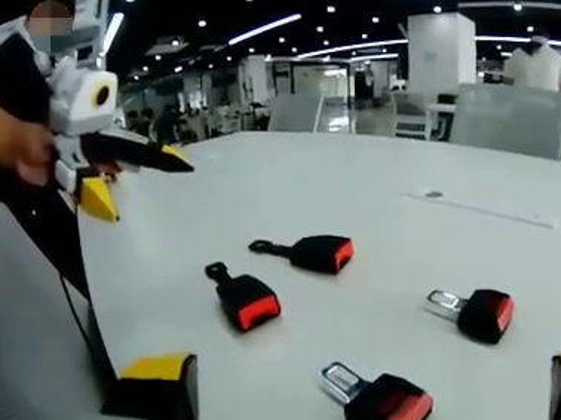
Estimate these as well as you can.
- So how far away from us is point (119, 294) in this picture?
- 39.4 cm
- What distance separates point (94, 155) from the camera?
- 31.6 cm
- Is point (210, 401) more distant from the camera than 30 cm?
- no
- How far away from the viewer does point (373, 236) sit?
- 45.0 cm
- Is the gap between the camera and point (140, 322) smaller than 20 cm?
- no
